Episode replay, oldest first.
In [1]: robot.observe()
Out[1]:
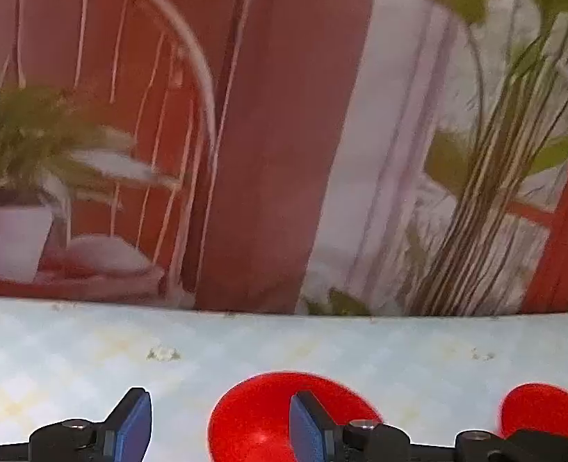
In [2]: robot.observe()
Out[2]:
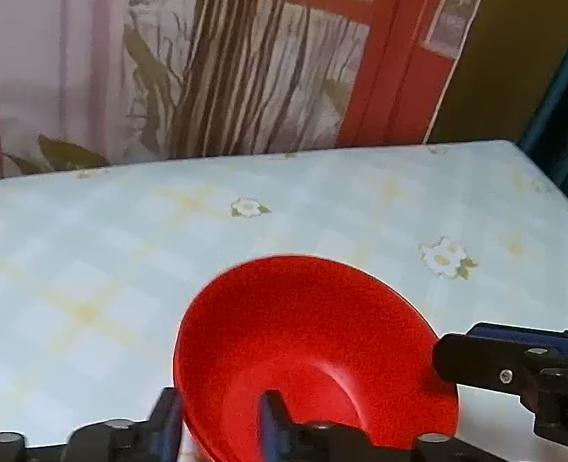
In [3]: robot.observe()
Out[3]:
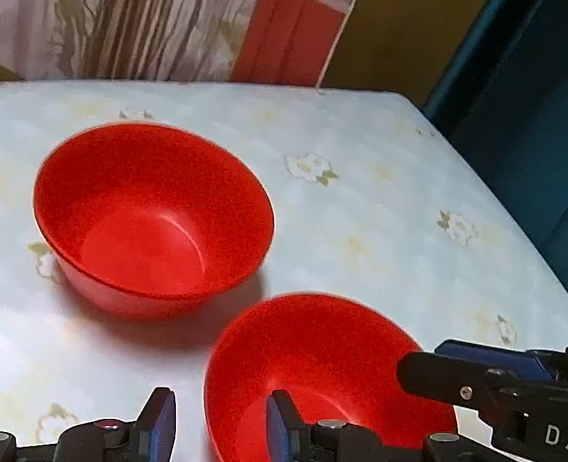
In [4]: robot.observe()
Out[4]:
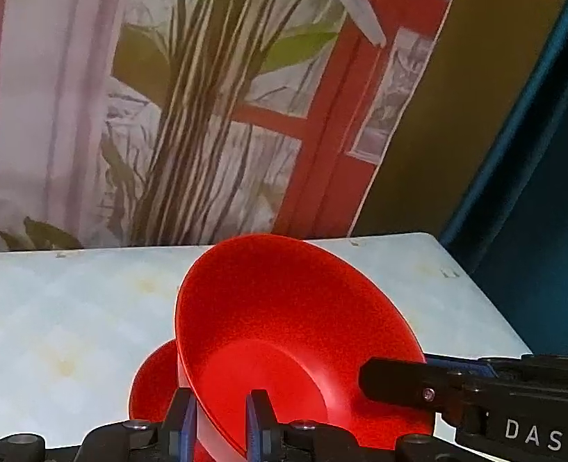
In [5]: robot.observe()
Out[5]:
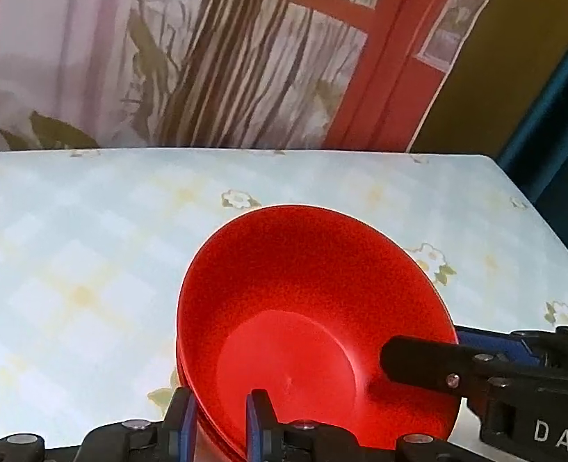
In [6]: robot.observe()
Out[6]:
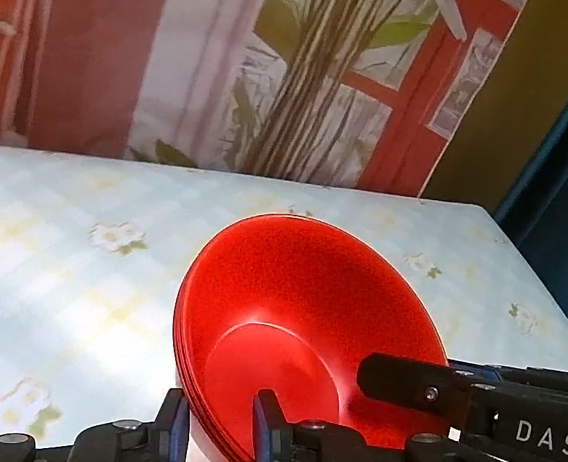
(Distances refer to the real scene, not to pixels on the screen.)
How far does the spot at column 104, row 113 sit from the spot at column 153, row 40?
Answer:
9.8cm.
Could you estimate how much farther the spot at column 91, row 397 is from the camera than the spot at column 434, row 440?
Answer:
18.7cm.
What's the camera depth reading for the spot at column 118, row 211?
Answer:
42.0cm.
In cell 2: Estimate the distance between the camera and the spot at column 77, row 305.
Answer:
25.2cm.
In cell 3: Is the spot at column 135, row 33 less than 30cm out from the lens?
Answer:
No.
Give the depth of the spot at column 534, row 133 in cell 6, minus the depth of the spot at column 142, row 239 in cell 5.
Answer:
48.2cm.
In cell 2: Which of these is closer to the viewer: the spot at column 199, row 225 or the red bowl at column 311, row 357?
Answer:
The red bowl at column 311, row 357.
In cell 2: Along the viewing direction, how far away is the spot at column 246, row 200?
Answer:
34.7cm.
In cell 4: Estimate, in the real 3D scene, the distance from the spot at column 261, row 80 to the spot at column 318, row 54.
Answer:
5.9cm.
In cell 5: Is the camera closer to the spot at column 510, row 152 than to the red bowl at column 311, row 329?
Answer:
No.
